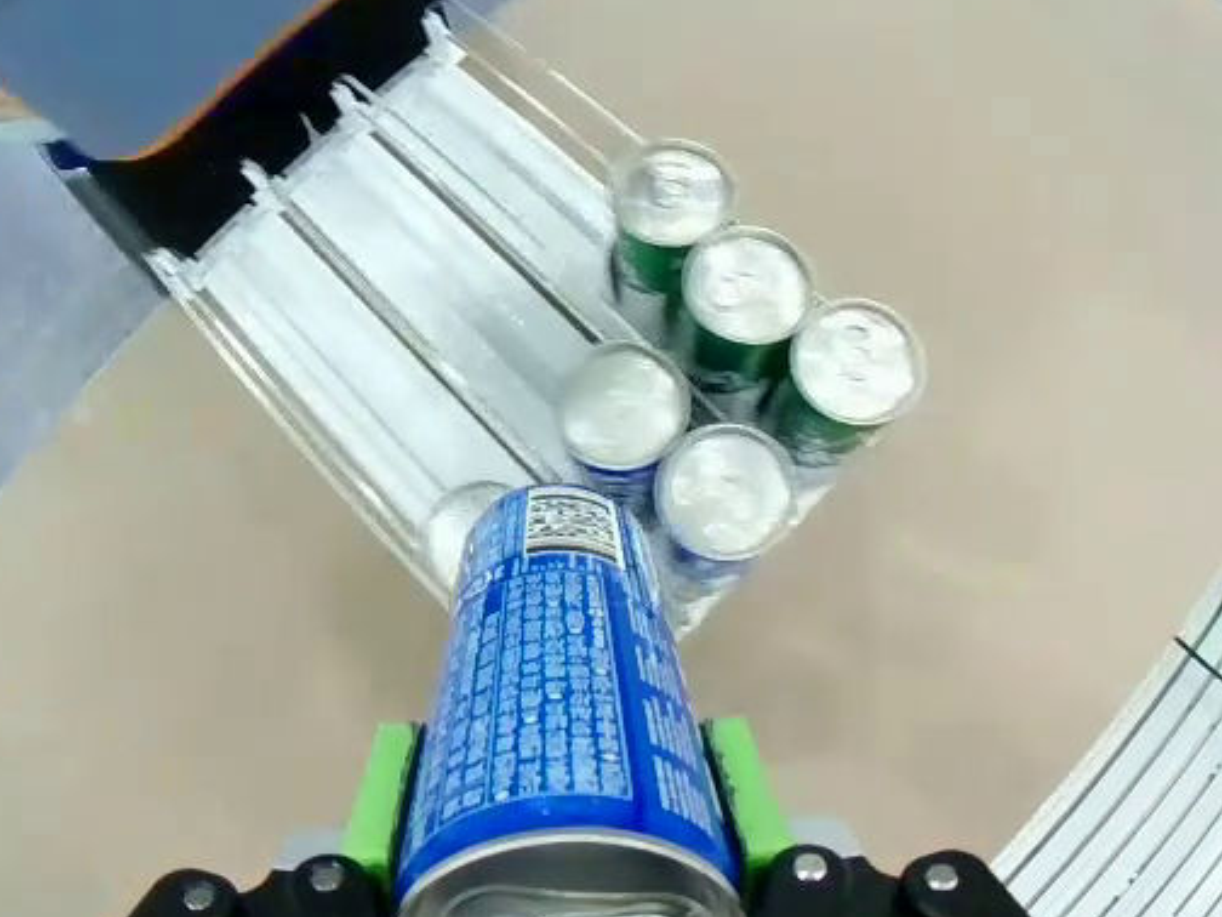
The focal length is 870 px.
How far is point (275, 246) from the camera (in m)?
0.513
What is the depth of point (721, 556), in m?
0.318
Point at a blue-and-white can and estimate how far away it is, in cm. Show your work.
Location: (626, 394)
Opposite edges: (563, 395), (675, 443)
Size in the image = sqrt((675 - 563)^2 + (443 - 395)^2) = 122 px
Physical size ≈ 4.7 cm
Depth = focal length * physical size / size in the image = 870 * 4.7 / 122 = 33.5 cm
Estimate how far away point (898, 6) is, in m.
0.505
